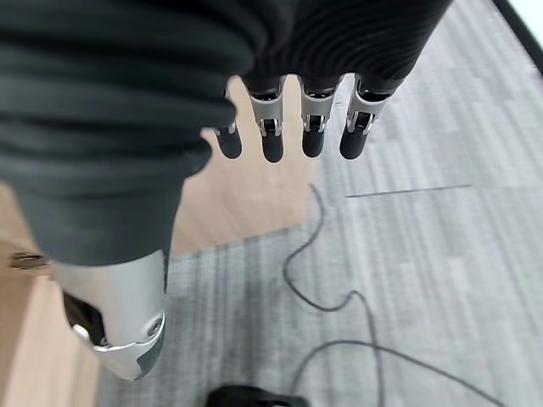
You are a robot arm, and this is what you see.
Q1. When you look at this photo, can you tell me which of the two, pixel <328, 83> or pixel <312, 235>, is positioned farther away from the camera that took it?
A1. pixel <312, 235>

Q2. Tell me: pixel <438, 48> or pixel <204, 275>, which is nearer the camera?
A2. pixel <204, 275>

Q3. Need depth of pixel <381, 210> from the camera.
A3. ~59.9 centimetres

Q4. Depth to pixel <425, 282>, please.
A4. ~53.1 centimetres

Q5. So how far away from us is pixel <246, 380> in this picture?
A5. ~48.7 centimetres

Q6. Estimate the distance that separates pixel <438, 48> and pixel <425, 282>.
A6. ~70.4 centimetres

Q7. Straight-line distance, pixel <328, 83> to pixel <246, 380>?
A7. ~51.3 centimetres

